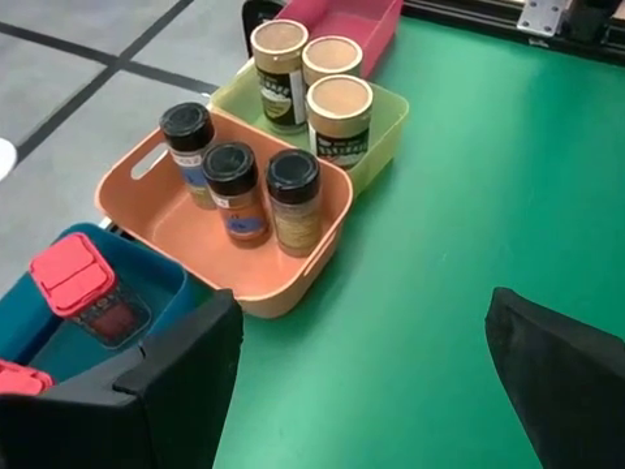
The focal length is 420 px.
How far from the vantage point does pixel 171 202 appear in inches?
17.81

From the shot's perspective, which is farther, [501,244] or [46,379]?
[501,244]

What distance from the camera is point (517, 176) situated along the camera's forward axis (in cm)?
46.1

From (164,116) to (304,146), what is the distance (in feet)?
0.528

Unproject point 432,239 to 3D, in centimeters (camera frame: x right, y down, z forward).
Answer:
(12.2, 0.5, 42.3)

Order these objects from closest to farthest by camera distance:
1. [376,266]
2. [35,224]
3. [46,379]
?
[46,379] < [376,266] < [35,224]

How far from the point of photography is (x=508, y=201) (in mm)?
442

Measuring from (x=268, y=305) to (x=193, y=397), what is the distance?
26.3 cm

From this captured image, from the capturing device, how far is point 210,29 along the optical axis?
6.993 feet

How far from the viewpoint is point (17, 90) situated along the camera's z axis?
195.7 cm

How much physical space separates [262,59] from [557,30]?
43.6 centimetres

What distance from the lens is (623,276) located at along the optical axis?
38.7 centimetres

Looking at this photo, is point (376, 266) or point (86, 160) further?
point (86, 160)

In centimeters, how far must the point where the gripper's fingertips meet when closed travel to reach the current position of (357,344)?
27.3

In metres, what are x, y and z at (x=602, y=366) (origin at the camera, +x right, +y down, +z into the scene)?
(0.046, 0.021, 0.065)

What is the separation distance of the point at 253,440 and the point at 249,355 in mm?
70

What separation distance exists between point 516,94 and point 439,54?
0.123 m

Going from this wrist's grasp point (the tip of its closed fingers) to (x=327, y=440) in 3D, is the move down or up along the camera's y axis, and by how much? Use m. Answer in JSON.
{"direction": "down", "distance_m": 0.142}

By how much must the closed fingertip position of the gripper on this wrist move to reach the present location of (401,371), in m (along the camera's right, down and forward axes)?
(0.062, 0.096, 0.244)

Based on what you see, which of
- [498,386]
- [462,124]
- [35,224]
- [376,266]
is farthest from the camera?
[35,224]

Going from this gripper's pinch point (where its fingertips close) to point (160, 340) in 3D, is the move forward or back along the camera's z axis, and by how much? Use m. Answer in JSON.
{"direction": "back", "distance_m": 0.032}

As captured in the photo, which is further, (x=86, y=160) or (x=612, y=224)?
(x=86, y=160)

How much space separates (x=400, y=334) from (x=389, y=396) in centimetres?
5.5

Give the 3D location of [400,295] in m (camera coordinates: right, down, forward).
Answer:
(0.082, 0.056, 0.392)

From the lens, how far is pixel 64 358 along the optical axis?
37.2 centimetres

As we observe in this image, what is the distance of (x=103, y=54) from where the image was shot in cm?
207.4

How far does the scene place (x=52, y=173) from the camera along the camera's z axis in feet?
5.463
